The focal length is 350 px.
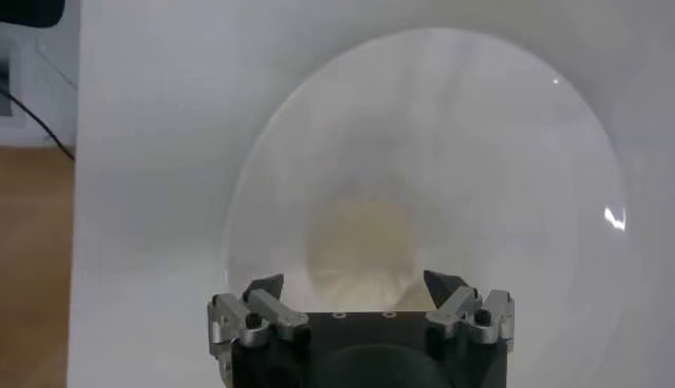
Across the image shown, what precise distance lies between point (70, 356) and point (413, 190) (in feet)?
0.846

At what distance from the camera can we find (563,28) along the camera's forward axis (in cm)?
28.2

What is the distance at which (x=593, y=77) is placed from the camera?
291 mm

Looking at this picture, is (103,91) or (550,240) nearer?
(103,91)

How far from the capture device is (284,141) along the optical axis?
0.221 m

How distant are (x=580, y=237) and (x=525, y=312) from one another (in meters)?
0.075

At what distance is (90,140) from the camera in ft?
0.720

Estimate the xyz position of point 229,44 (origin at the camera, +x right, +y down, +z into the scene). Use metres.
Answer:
(-0.074, -0.105, 0.232)

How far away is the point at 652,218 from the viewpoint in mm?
311

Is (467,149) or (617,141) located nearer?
(467,149)

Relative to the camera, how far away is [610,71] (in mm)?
294

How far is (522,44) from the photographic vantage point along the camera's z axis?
275 mm

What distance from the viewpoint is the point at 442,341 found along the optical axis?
15.0 centimetres

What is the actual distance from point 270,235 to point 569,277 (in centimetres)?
24.4

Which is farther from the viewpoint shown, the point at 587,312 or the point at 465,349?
the point at 587,312

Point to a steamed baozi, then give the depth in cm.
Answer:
(362, 248), 25.2 cm

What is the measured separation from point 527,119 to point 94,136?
0.998 feet

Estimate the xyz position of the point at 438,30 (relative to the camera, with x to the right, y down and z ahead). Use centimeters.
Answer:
(6.4, -11.2, 22.7)
